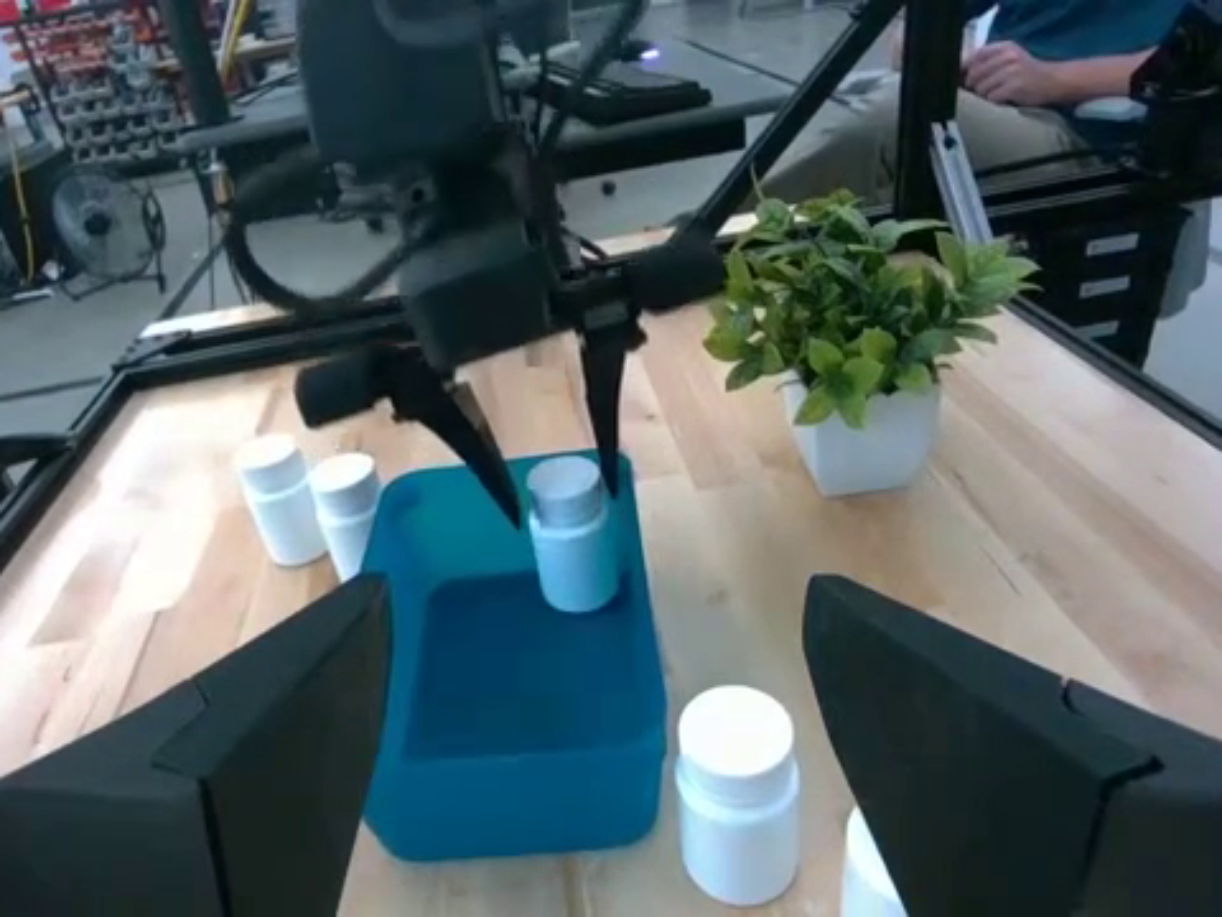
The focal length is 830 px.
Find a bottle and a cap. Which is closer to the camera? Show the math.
Bottle: pixel (737, 775), depth ≈ 24.3 cm
Cap: pixel (561, 482), depth ≈ 37.4 cm
Compare the depths: 24.3 < 37.4
Answer: bottle
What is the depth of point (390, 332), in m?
0.640
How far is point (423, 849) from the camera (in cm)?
29.5
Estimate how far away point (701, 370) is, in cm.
51.6
